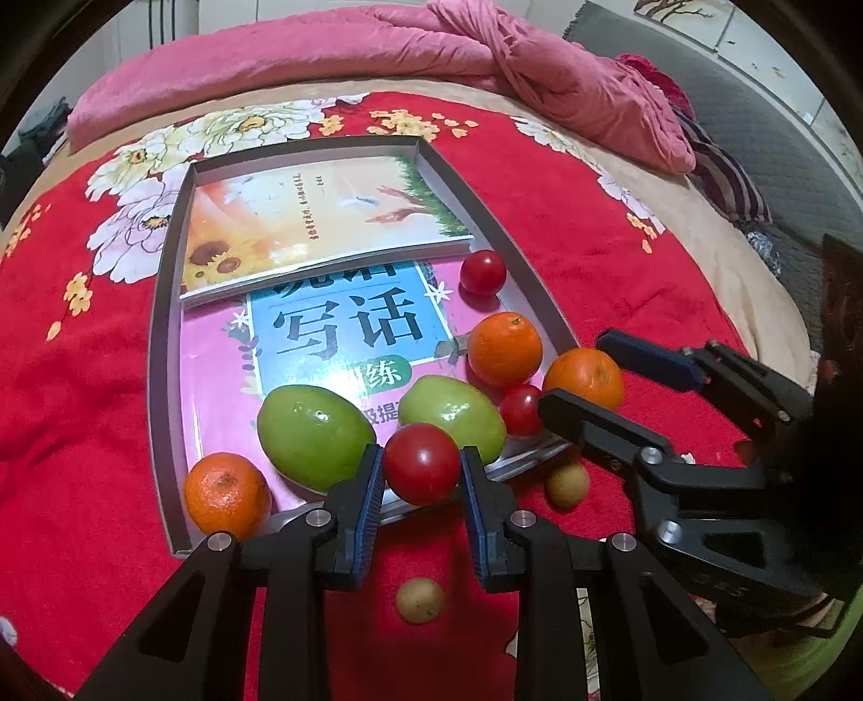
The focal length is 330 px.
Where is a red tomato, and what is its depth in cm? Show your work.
Location: (420, 456)
Opposite edges: (421, 423), (421, 506)
Apparent span = 506 - 423 = 83 px
Actual span ≈ 2.8 cm
Distance from the camera = focal length · actual span / apparent span = 330 · 2.8 / 83 = 11.1 cm
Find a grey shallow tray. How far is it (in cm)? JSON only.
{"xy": [526, 295], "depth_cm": 21.0}
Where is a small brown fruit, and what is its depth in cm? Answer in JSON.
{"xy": [420, 599], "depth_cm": 12.1}
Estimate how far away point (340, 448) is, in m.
0.122
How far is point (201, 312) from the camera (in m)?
0.169
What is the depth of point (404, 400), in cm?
14.8
